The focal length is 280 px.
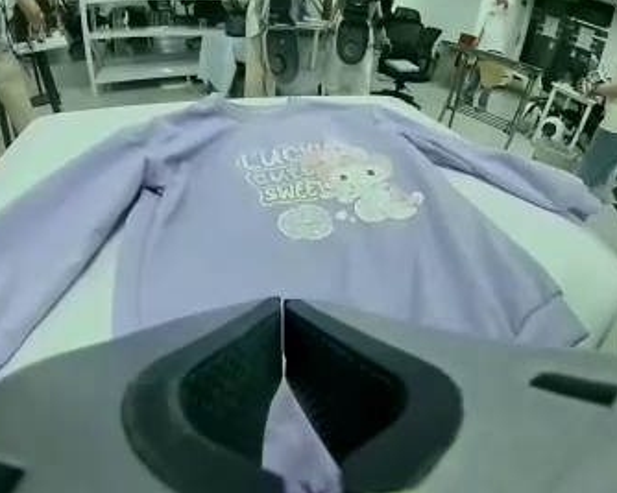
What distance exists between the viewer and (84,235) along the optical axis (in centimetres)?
19.5

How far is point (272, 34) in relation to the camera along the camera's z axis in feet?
5.49

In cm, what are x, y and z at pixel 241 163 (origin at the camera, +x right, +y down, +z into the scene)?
(-8.3, -10.0, 32.5)

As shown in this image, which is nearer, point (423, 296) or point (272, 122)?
point (423, 296)

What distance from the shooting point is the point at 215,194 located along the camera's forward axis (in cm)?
27.5

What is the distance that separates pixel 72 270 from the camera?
186mm

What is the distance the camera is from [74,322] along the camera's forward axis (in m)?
0.17

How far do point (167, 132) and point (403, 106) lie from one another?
533 mm

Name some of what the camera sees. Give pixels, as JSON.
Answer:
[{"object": "hem", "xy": [305, 482]}]

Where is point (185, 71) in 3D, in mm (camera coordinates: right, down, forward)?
(-1371, -1896, 2492)

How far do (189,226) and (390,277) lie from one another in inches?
6.88

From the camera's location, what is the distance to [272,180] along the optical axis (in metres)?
0.31

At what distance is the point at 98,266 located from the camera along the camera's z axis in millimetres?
201

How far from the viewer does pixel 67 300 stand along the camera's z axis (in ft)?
0.59

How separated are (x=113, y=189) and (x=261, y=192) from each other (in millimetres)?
149

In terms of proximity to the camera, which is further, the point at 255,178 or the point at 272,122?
the point at 272,122

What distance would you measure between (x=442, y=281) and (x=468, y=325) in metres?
0.04

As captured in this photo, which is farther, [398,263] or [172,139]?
[172,139]
